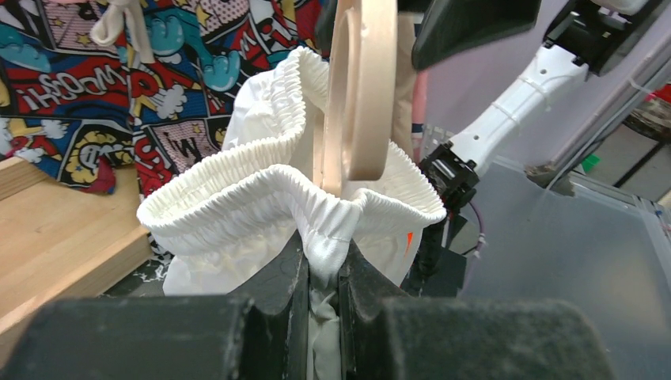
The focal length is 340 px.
Query: How far does the surface at (289,295) sit from the surface at (65,252)?
Options: 0.323 meters | 0.791 meters | 0.505 meters
Result: 0.505 meters
Query: How far away does the surface at (65,252) sit from the point where this was shot?
Options: 0.688 meters | 0.445 meters
Result: 0.445 meters
Query: Give the depth of the surface at (640,322) relative to the camera.
Options: 0.275 meters | 0.552 meters
Result: 0.552 meters
Query: What distance separates the surface at (289,295) from the camera?
Options: 0.120 meters | 0.075 meters
Result: 0.075 meters
Query: Camera distance of the surface at (268,226)?
Options: 0.135 meters | 0.914 meters | 0.255 meters | 0.483 meters
Result: 0.135 meters
Query: For this image, determine the depth of the surface at (564,205).
Options: 0.717 meters | 2.621 meters | 1.371 meters | 0.375 meters
Result: 0.717 meters
Query: Guess how far the surface at (168,119) is from the lens.
Options: 1.056 meters | 2.267 meters | 4.865 meters | 0.492 meters
Result: 0.492 meters
Query: Estimate how far the surface at (640,322) lies from the surface at (453,117) in the physical scene.
Options: 0.501 meters | 0.957 meters
Result: 0.501 meters
